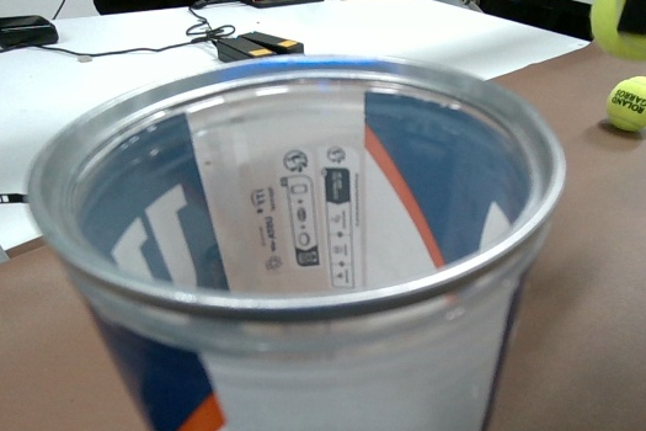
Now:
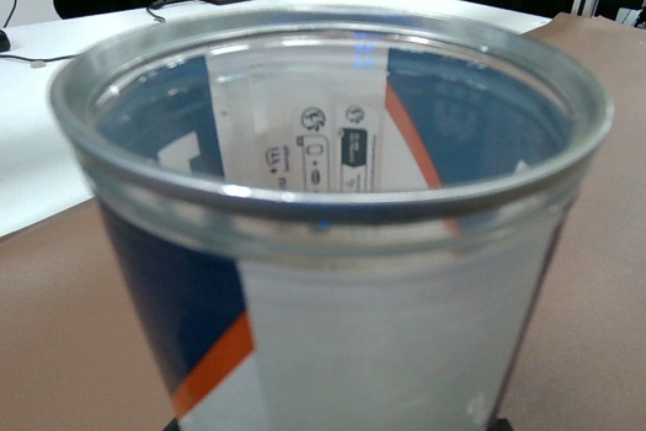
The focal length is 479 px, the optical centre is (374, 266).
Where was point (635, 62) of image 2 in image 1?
out of view
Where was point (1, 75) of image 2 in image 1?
[49, 68]
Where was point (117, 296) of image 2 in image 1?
hidden
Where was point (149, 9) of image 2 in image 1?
[191, 8]
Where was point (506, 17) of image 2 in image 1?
[537, 39]
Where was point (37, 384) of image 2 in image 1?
[90, 384]
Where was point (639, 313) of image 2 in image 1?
out of view
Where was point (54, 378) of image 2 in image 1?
[106, 379]
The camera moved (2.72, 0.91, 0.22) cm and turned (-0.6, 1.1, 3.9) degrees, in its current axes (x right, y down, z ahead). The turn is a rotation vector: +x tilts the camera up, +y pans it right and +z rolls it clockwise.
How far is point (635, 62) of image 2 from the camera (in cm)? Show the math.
Same point in image 1: out of view, so can't triangulate
Estimated depth ≈ 83.6 cm
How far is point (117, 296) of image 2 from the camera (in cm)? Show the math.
Same point in image 1: hidden, so can't triangulate
Estimated depth ≈ 32.6 cm
